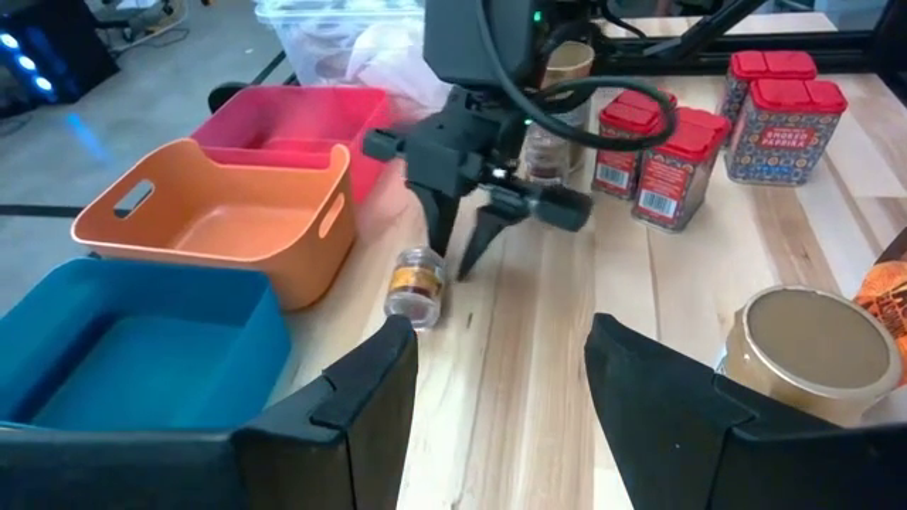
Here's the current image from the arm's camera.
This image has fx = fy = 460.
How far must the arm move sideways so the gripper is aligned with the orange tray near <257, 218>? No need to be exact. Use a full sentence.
The lateral move that lines the hand up with the orange tray near <257, 218> is 21 cm left.

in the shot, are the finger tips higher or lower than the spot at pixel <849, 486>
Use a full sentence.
The finger tips are higher in the shot.

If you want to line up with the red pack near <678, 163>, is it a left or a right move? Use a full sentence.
The side of the gripper that the red pack near <678, 163> is on is the right.

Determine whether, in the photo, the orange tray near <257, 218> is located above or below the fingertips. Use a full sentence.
In the photo, the orange tray near <257, 218> is above the fingertips.

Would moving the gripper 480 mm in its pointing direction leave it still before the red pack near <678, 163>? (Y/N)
N

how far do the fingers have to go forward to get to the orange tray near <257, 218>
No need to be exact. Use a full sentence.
The gripper's remaining advance to be level with the orange tray near <257, 218> is 35 cm.

